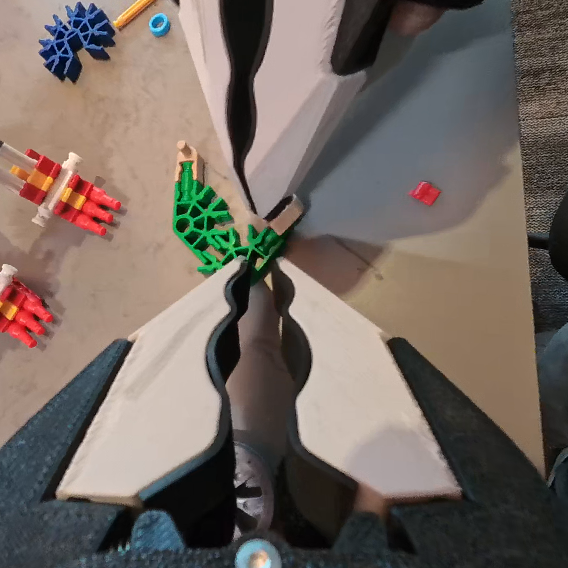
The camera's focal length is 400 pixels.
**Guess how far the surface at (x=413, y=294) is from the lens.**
14.5 centimetres from the camera.

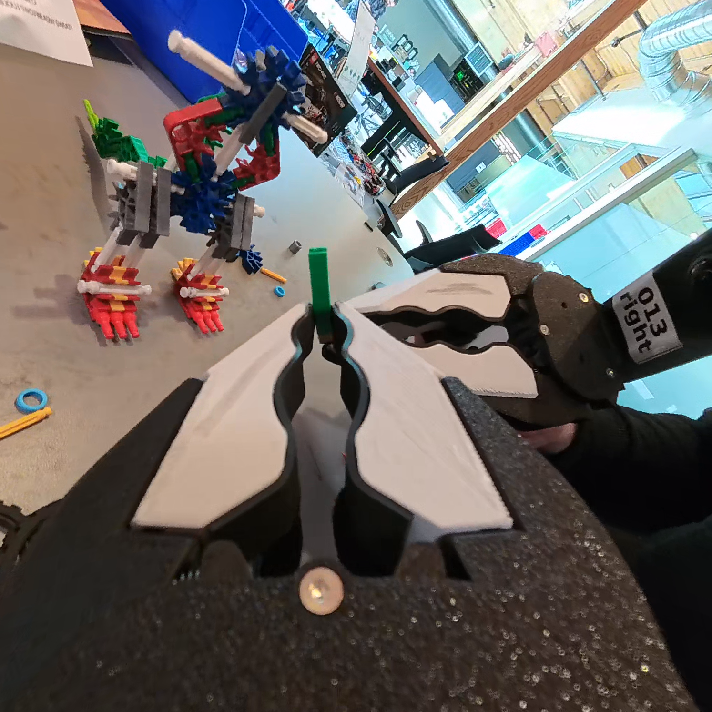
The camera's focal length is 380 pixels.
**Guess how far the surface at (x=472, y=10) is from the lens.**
494.8 centimetres from the camera.

